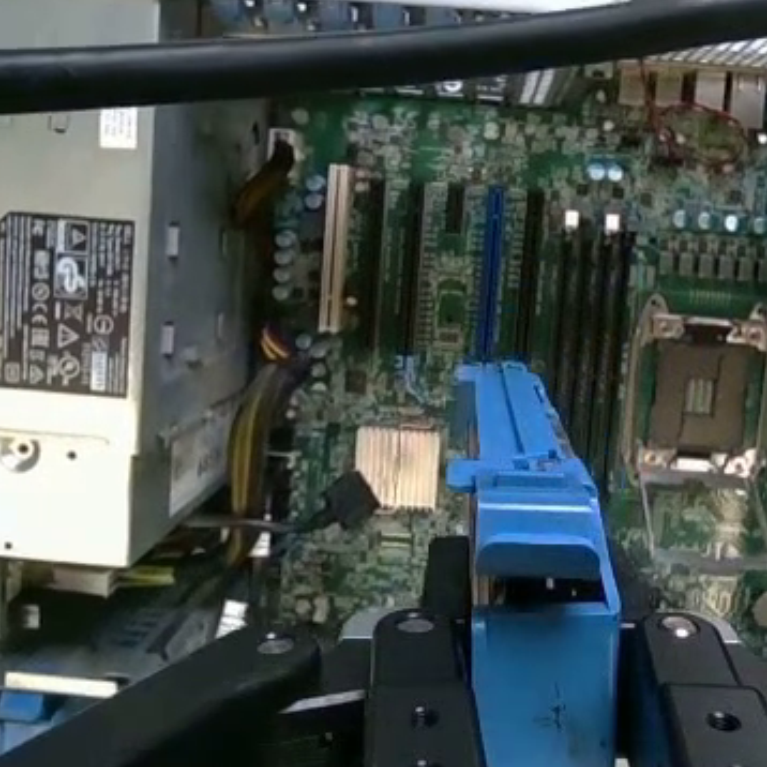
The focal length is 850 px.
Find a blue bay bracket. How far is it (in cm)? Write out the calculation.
Position in the image: (540, 654)
Endpoints: (485, 581), (610, 566)
Apparent size = √((610 - 485)² + (581 - 566)²) = 126 px
True size ≈ 1.8 cm
Depth = focal length · true size / apparent size = 850 · 1.8 / 126 = 12.1 cm
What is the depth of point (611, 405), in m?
0.452
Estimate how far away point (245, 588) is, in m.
0.415
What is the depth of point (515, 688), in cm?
11.3
